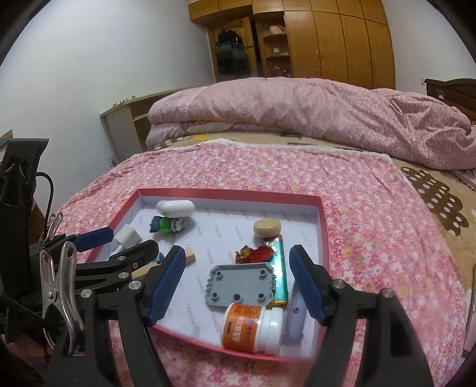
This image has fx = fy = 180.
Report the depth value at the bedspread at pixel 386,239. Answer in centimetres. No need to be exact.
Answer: Around 17cm
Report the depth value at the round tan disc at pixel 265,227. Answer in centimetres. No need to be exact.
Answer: Around 19cm
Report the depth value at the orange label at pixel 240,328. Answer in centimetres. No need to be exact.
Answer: Around 11cm
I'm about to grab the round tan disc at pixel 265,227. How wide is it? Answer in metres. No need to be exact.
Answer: Around 0.03m
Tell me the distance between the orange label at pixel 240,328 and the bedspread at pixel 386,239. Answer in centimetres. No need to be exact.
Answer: Around 20cm
